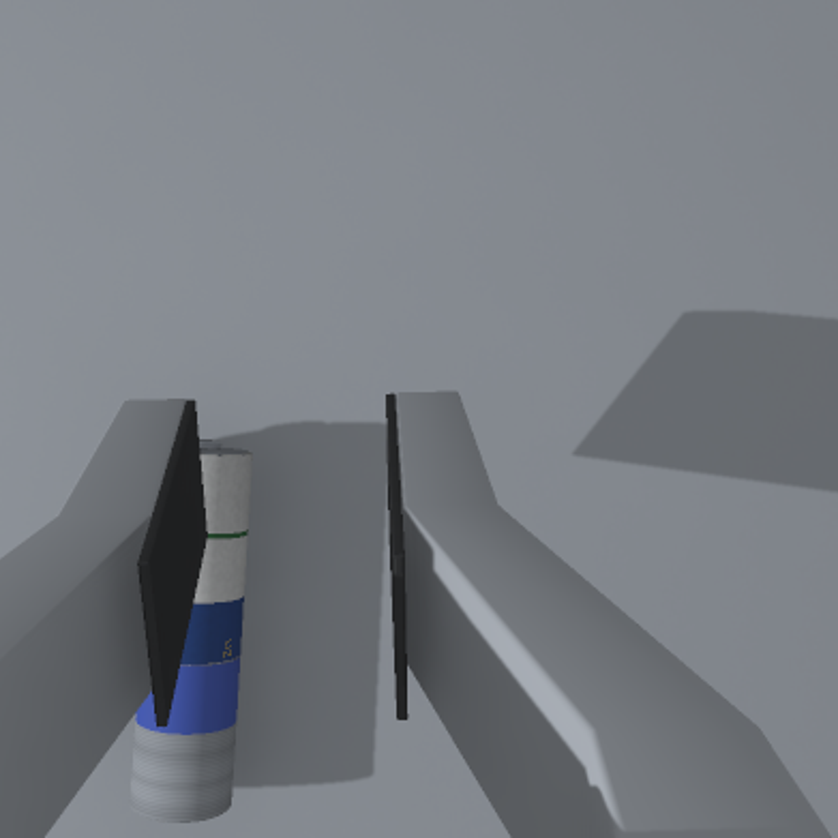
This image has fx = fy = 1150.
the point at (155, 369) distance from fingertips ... 2 in
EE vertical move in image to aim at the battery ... Down
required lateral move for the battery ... Left
